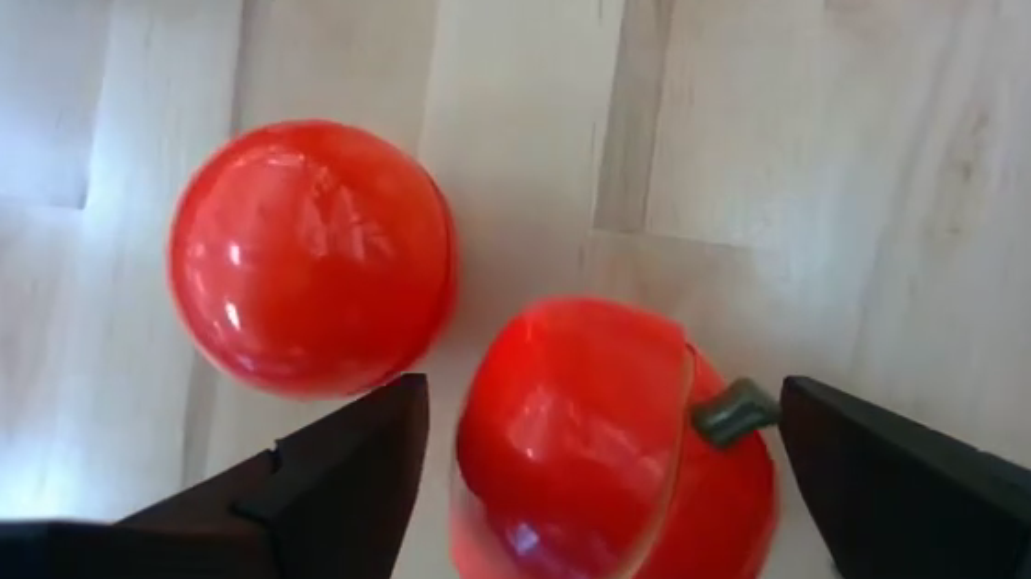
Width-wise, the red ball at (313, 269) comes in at 5.1 centimeters.
